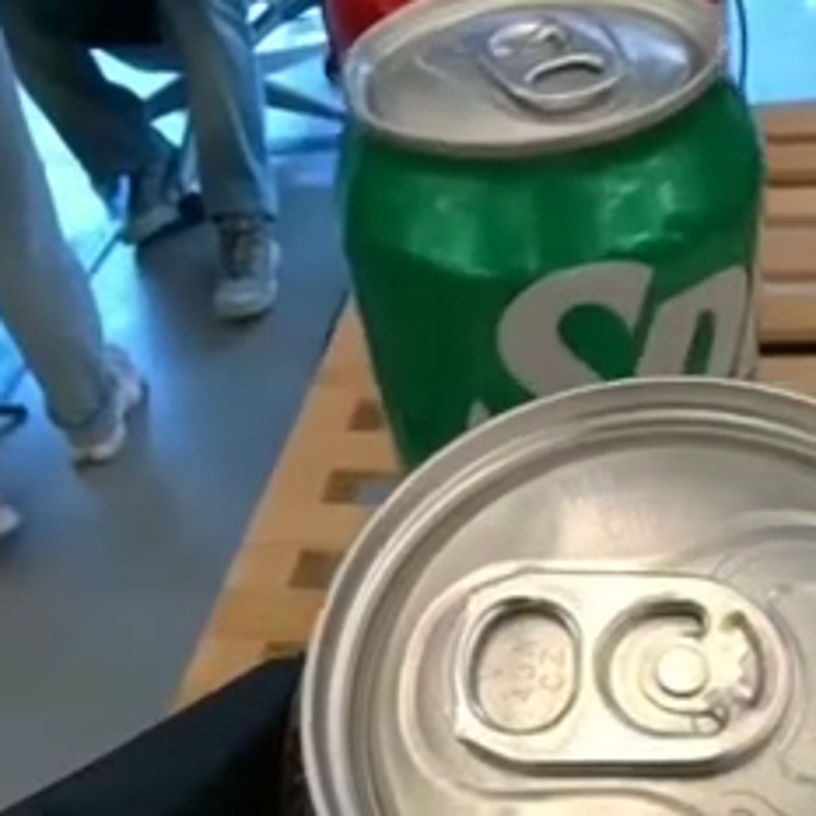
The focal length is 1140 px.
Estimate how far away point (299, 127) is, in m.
2.561
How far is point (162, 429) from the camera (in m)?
1.918
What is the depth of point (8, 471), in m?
1.907
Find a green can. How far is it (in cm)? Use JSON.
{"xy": [548, 215], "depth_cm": 14.6}
